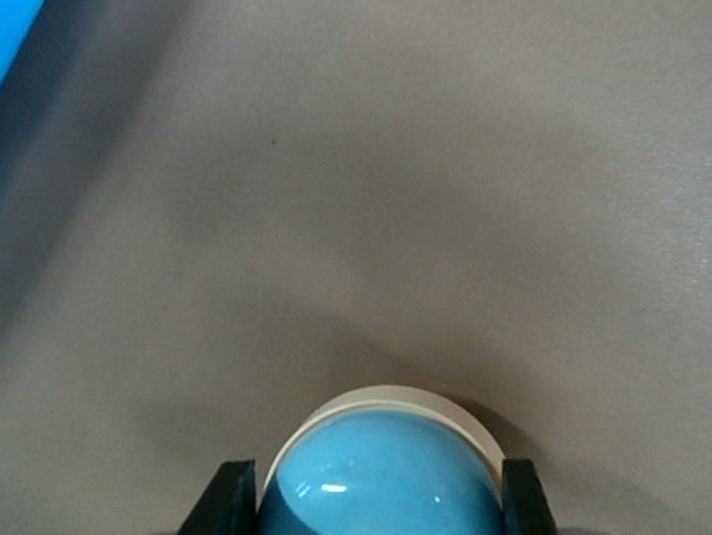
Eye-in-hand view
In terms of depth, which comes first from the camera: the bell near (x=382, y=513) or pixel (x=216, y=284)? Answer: The bell near (x=382, y=513)
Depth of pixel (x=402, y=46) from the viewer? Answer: ~17.5 cm
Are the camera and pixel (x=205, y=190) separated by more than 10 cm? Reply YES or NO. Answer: YES
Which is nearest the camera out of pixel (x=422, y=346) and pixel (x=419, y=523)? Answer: Pixel (x=419, y=523)
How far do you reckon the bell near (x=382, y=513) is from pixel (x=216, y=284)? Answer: ~8.9 cm
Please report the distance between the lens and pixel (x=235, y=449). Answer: ~20.5 cm
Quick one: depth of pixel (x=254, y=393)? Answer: ~20.1 cm
